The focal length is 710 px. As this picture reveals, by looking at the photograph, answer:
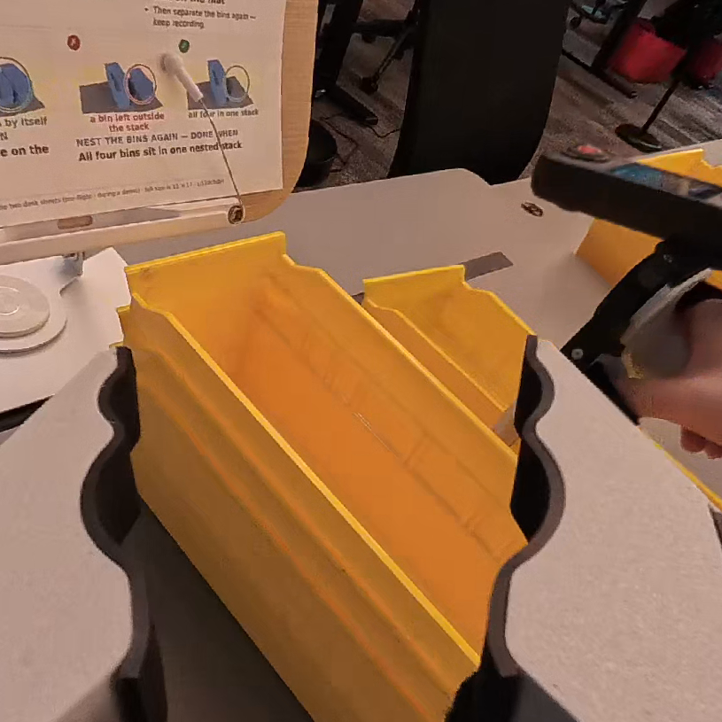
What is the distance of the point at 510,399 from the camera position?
0.528m

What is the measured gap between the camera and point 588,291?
2.815ft

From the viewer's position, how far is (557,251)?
90.5 cm

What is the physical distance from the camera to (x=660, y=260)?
0.364m

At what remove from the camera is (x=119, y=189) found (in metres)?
0.391

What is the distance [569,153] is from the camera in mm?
393
